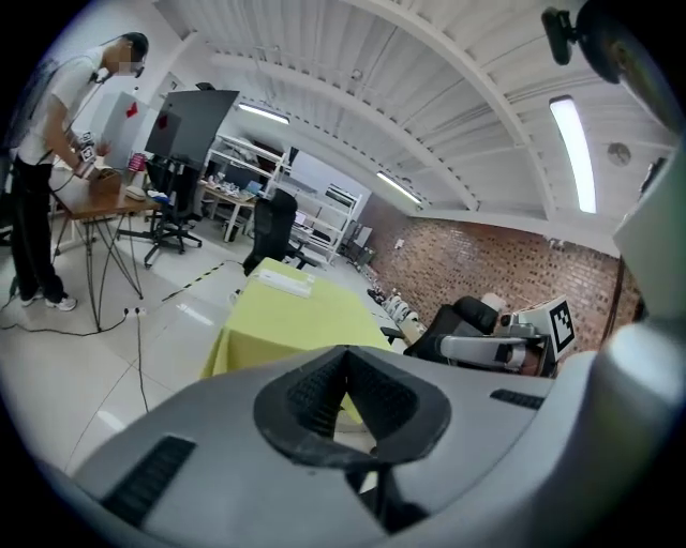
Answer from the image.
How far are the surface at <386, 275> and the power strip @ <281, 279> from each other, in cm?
Estimated: 410.6 cm.
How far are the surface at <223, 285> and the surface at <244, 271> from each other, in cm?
Estimated: 57.2 cm.
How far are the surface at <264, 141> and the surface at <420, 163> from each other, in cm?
Estimated: 465.9 cm.
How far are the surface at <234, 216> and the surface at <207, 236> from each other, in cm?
Estimated: 57.5 cm.
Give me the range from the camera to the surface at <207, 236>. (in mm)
Around 2213 mm.
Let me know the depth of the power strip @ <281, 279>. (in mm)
The camera is 651 mm from the power strip @ <281, 279>.
